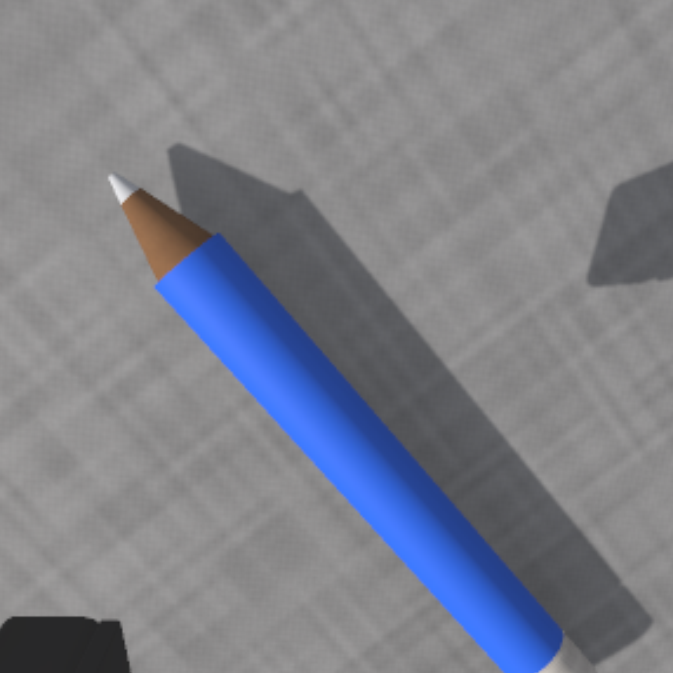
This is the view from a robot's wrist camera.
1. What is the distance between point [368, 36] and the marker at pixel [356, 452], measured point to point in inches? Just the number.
2.3
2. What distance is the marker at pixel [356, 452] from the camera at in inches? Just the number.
5.1
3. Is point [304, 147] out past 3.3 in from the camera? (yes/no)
yes
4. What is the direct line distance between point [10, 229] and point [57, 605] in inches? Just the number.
2.3
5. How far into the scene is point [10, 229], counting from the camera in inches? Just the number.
5.3
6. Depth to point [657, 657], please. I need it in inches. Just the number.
5.8
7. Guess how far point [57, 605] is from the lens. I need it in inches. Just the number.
5.6
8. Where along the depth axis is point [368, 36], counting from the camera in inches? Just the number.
5.2
